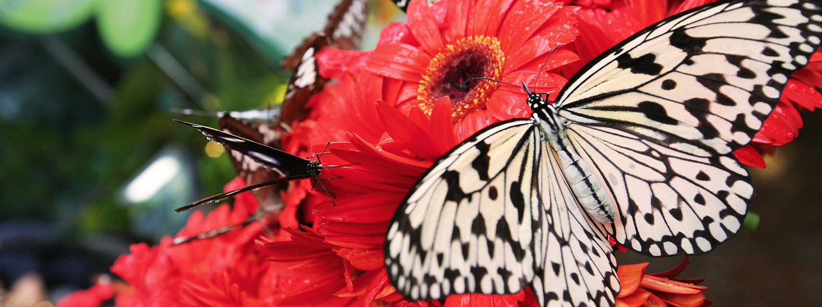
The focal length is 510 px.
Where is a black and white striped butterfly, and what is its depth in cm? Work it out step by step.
Position in the image: (258, 159)
Edge pixels: (174, 119), (320, 169)
Span in pixels = sqrt((320 - 174)^2 + (169 - 119)^2) = 154 px
Real span: about 4.1 cm
Distance = focal length * real span / span in pixels = 510 * 4.1 / 154 = 13.6 cm
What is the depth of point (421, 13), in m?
0.152
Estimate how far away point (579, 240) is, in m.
0.127
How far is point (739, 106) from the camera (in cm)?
10.8
